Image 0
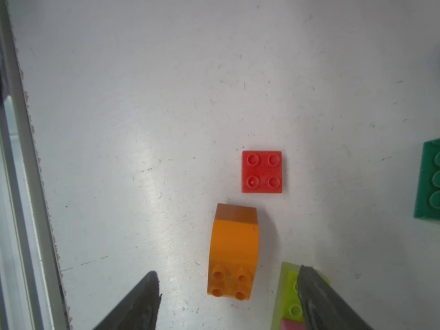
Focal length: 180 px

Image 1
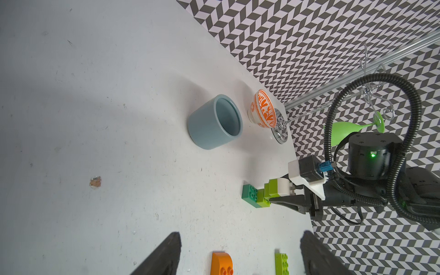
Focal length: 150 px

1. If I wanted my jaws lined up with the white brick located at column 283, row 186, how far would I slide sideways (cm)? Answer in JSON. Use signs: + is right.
{"right_cm": 10}
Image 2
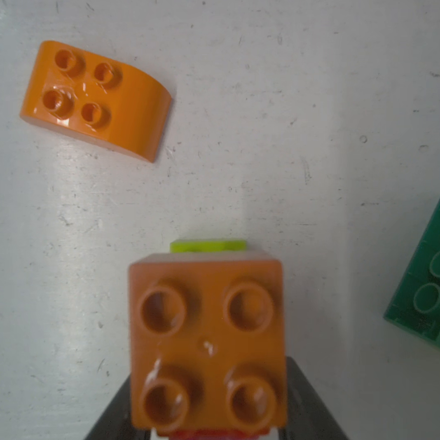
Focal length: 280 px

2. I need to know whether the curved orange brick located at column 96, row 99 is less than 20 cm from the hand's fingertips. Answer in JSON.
{"result": true}
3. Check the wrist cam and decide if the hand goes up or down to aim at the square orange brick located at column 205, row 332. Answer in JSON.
{"result": "up"}
